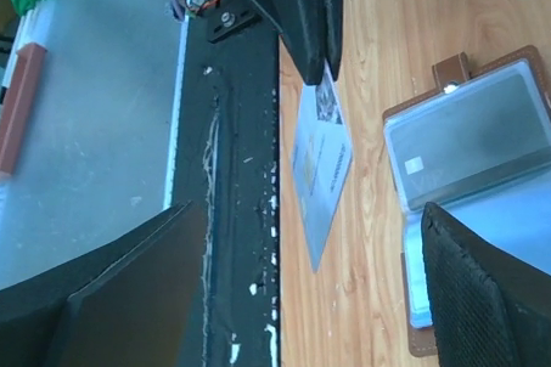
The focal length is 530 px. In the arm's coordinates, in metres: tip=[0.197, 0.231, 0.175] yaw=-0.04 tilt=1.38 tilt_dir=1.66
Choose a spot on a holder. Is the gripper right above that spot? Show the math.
Holder: at (492, 184)
Going straight down, the gripper lands at: (492, 301)
Gap right in the image ~ 0.012 m
Gap up in the image ~ 0.059 m
Image right, in the arm's axes = (cos(yaw), sin(yaw)) = (cos(-0.04), sin(-0.04)) = (0.999, -0.040)
Image up, in the arm's axes = (-sin(yaw), cos(yaw)) = (0.040, 0.999)
Move = gap right * image right + gap up * image up = 0.012 * (0.999, -0.040) + 0.059 * (0.040, 0.999) = (0.014, 0.058) m
New position = tip + move = (0.197, 0.231) + (0.014, 0.058) = (0.211, 0.289) m
Distance to move = sqrt(0.014**2 + 0.058**2) = 0.060 m
Lined up (within 0.02 m)? 0.060 >= 0.02, so no
